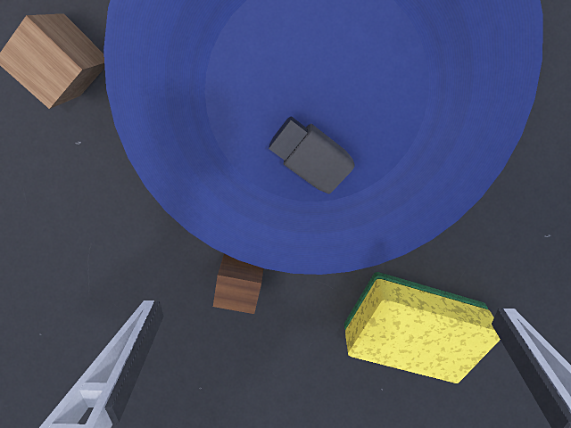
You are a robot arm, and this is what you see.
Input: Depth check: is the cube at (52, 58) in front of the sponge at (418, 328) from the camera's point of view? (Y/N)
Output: Y
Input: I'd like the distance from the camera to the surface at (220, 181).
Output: 20.3 centimeters
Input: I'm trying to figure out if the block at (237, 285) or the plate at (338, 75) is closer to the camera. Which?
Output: the plate
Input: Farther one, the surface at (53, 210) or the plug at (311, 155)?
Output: the surface at (53, 210)
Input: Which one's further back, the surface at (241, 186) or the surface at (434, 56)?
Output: the surface at (241, 186)
